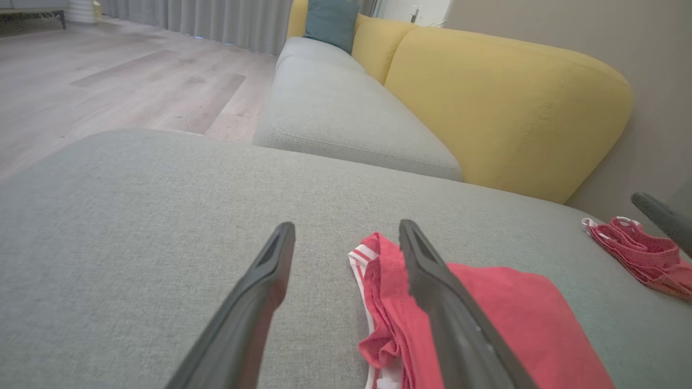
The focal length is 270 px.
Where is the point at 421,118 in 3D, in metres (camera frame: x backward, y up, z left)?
(-1.084, 0.359, -0.313)

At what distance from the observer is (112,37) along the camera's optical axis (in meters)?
2.106

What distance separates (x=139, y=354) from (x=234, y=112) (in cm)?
153.8

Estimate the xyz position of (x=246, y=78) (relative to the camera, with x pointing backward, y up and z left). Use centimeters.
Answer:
(-212.0, 103.1, 80.1)

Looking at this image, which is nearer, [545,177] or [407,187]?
[407,187]

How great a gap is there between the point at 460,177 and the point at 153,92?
162.0 cm

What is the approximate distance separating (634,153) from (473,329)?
0.930 metres

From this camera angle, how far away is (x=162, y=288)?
195 millimetres

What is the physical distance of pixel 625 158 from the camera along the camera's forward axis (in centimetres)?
65.8

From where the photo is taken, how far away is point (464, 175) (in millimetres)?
797

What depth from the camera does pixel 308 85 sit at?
874 mm

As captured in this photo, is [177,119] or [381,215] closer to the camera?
[381,215]

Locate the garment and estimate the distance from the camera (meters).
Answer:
(513,319), 0.206 meters

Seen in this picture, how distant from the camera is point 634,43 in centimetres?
65.5

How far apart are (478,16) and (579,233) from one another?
1370 mm

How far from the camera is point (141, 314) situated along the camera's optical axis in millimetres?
178

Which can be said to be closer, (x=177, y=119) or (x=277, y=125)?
(x=277, y=125)

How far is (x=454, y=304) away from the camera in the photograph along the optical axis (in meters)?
0.068
